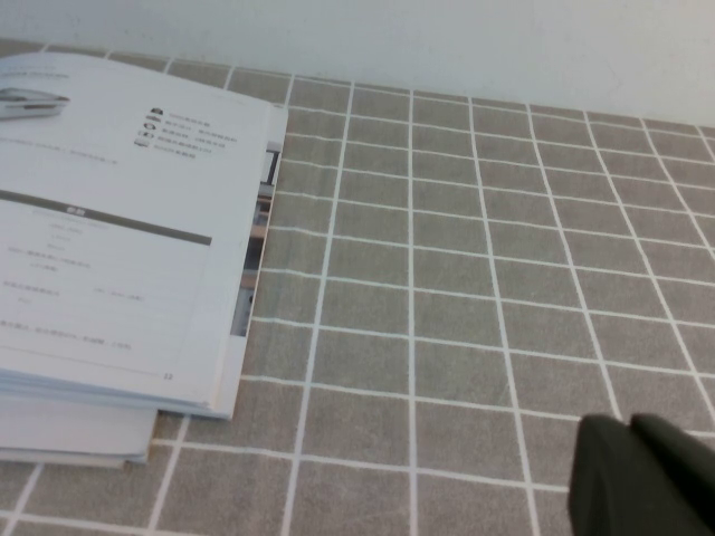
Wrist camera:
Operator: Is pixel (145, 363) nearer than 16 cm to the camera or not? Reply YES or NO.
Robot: NO
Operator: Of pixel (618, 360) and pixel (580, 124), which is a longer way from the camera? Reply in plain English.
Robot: Of pixel (618, 360) and pixel (580, 124), the one sitting further away is pixel (580, 124).
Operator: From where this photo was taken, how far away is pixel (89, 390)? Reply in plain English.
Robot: From the look of it, pixel (89, 390) is 28.5 cm from the camera.
